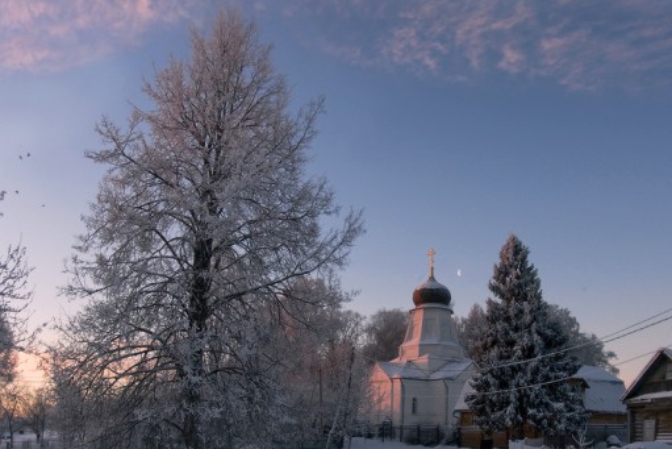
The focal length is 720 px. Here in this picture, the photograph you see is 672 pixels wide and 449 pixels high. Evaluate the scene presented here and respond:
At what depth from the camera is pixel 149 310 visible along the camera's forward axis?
54.4ft

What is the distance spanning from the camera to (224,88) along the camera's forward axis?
1824cm

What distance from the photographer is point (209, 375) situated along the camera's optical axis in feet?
51.6

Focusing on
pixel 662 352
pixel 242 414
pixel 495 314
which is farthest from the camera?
pixel 495 314

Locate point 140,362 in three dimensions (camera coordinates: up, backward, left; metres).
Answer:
(-3.17, -16.49, 4.49)

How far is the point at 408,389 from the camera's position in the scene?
56325 mm

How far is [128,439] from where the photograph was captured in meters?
16.1

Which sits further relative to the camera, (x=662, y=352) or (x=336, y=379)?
(x=336, y=379)

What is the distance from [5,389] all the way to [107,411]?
46.9m

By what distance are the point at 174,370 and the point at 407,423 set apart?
137ft

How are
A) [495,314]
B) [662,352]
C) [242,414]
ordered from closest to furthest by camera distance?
[242,414] → [662,352] → [495,314]

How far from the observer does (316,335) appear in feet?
58.5

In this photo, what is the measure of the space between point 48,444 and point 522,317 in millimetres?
41260

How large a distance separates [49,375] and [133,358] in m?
1.91

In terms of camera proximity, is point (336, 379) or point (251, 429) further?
point (336, 379)

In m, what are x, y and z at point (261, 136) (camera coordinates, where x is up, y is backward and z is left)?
(2.09, -17.55, 1.79)

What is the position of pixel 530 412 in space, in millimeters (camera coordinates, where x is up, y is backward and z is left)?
(-10535, -39458, -10918)

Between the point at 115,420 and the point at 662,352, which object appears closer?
the point at 115,420

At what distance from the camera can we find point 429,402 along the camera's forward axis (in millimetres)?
56739

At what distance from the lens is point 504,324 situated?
4102cm

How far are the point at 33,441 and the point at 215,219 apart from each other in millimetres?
72627

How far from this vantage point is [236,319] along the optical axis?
1651cm

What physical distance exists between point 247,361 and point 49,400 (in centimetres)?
516
